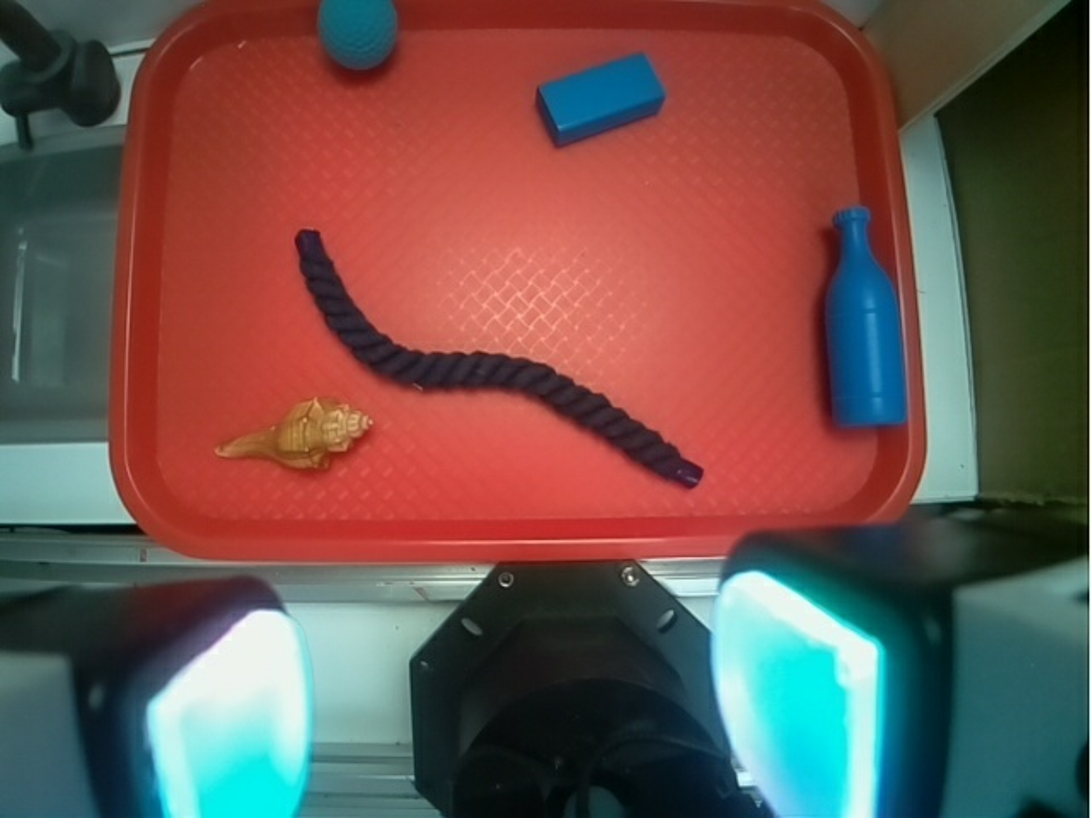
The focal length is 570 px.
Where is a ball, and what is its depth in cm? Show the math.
Location: (357, 29)
Endpoints: (319, 35), (398, 35)
Apparent size = 398 - 319 = 79 px
Actual size ≈ 4.1 cm
Depth = focal length · actual size / apparent size = 570 · 4.1 / 79 = 29.6 cm
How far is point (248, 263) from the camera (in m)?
0.296
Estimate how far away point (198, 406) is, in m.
0.292
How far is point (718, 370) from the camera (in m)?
0.299
